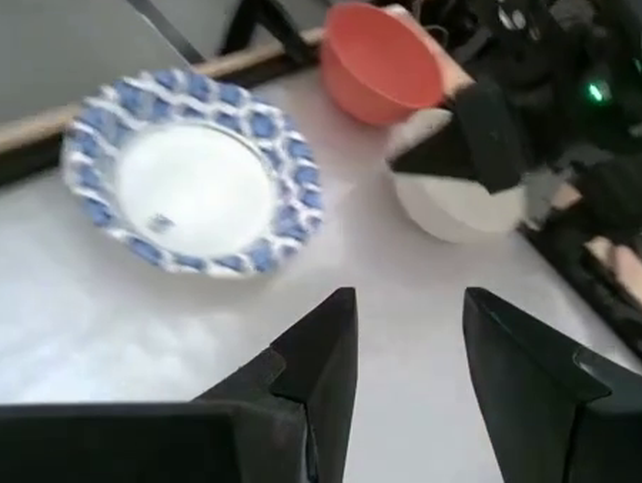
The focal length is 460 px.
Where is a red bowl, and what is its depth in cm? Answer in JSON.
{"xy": [378, 62], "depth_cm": 54.4}
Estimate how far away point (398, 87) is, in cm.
54.5
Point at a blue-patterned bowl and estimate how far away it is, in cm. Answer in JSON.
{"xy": [190, 170], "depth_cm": 38.3}
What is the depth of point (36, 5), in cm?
134.7
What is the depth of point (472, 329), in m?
0.096
